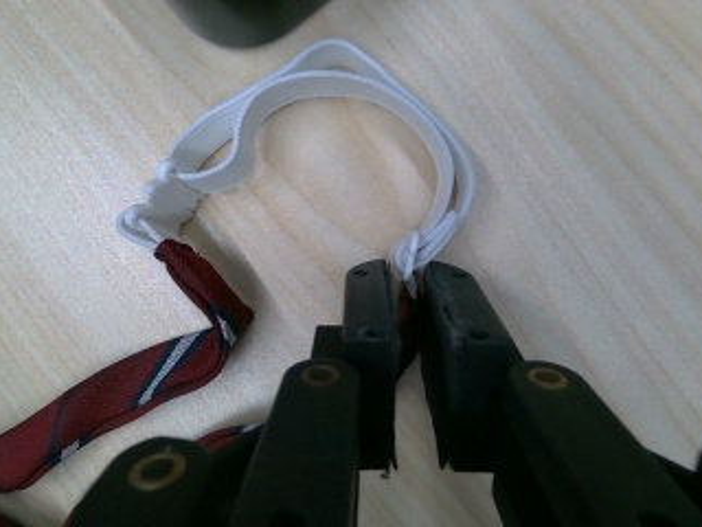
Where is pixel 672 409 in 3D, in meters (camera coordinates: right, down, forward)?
(0.078, 0.036, 0.114)

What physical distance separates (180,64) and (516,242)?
0.094 m

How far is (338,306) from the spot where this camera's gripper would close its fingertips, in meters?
0.015

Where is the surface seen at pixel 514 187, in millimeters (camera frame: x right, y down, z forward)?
(40, -19, 116)

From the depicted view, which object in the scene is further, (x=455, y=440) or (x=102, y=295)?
(x=102, y=295)

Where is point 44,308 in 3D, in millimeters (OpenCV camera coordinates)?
(-77, 11, 120)

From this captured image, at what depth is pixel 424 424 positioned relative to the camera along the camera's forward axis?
115 millimetres

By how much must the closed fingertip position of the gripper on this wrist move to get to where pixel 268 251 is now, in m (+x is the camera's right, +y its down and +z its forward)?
(-0.030, -0.009, 0.005)

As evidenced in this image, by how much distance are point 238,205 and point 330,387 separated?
0.216 ft

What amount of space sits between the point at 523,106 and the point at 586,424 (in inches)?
3.28

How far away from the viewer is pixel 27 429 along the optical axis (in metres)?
0.114

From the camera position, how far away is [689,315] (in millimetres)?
114

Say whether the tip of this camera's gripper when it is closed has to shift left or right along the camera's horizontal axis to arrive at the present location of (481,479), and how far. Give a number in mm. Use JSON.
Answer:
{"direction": "right", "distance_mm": 21}

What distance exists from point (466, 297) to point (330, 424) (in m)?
0.035

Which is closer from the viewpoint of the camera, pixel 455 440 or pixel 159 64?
pixel 455 440

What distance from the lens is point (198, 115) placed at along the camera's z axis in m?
0.119

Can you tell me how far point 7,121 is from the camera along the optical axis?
0.120 meters

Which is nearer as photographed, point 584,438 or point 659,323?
point 584,438

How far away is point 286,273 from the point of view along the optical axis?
118mm

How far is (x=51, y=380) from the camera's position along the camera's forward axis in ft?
0.392

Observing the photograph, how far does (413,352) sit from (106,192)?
0.085 meters

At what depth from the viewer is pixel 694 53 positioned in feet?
0.377

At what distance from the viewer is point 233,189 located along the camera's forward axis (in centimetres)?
11.8

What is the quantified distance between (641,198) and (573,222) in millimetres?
18

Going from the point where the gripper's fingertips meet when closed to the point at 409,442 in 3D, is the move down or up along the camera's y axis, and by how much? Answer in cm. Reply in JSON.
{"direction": "down", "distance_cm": 3.7}
